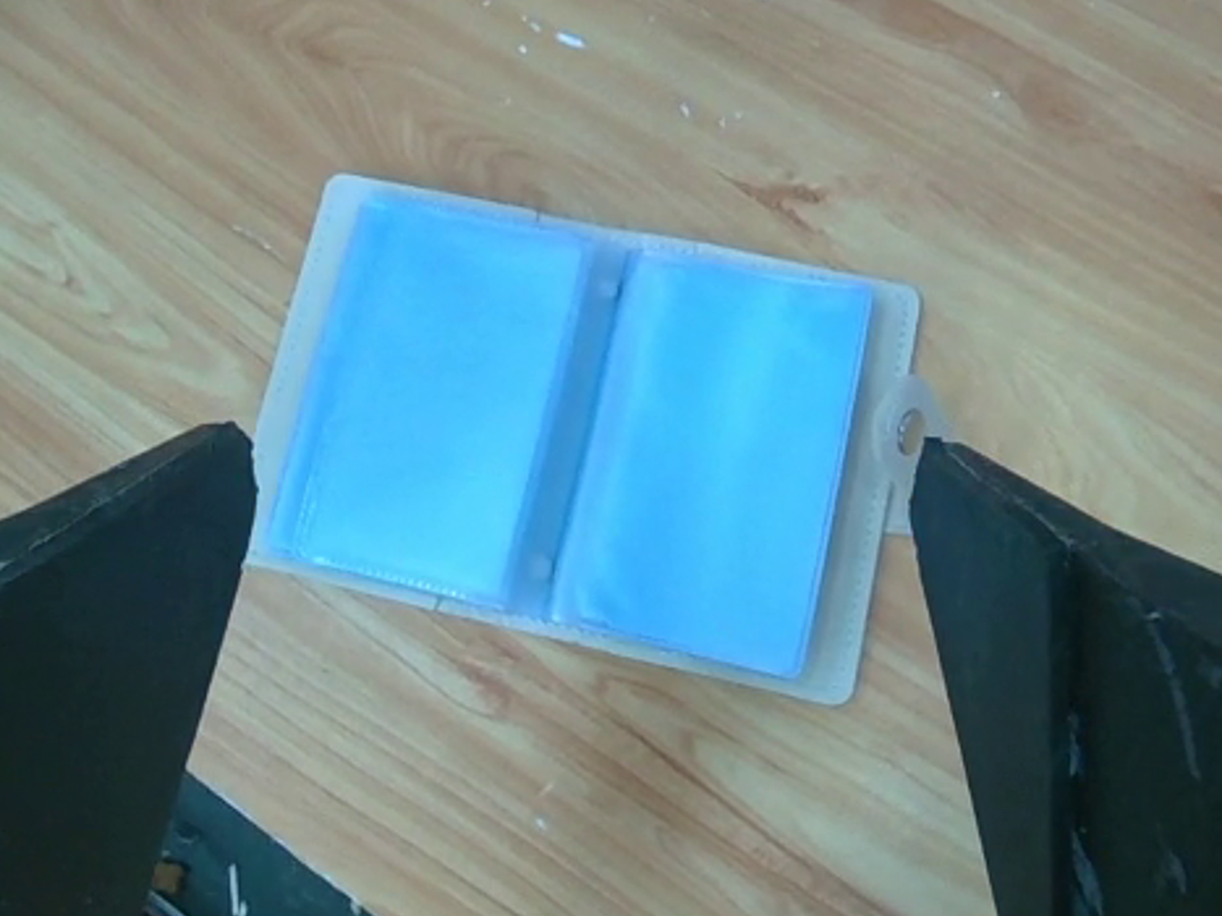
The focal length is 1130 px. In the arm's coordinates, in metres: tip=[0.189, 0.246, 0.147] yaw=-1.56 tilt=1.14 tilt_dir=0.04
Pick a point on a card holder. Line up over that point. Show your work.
Card holder: pixel (582, 459)
Where the gripper would land: (641, 527)
Error right in the picture ≈ -0.015 m
Error up in the picture ≈ 0.017 m
Picture right, in the arm's axes = (cos(yaw), sin(yaw)) = (cos(-1.56), sin(-1.56)) = (0.011, -1.000)
Picture up, in the arm's axes = (-sin(yaw), cos(yaw)) = (1.000, 0.011)
Move = error right × picture right + error up × picture up = -0.015 × (0.011, -1.000) + 0.017 × (1.000, 0.011) = (0.017, 0.015) m
New position = tip + move = (0.189, 0.246) + (0.017, 0.015) = (0.206, 0.261) m
Length of the move = √(0.017² + 0.015²) = 0.023 m
Lined up before the move (within 0.02 m)? 0.023 ≥ 0.02, so no
